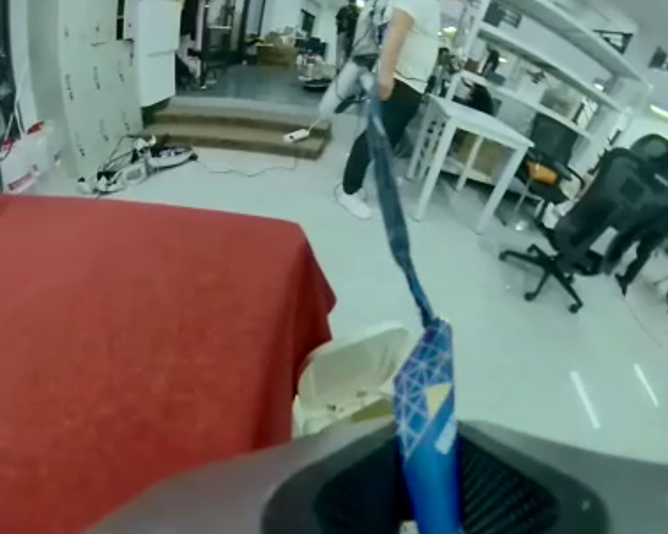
pixel <486, 292> observed depth (m): 1.336
Euclidean pixel <265, 416>–pixel <525, 354> (m): 1.360
pixel <591, 267> distance from viewpoint (m): 1.005
depth to pixel <265, 416> (m): 0.143
est. distance pixel <234, 237> to pixel <486, 292> (m): 1.463
farther from camera (pixel <525, 354> vs pixel <204, 418>): pixel <525, 354>
pixel <591, 267> → pixel <610, 312> length (m): 0.836
range to pixel <234, 237> (m): 0.227
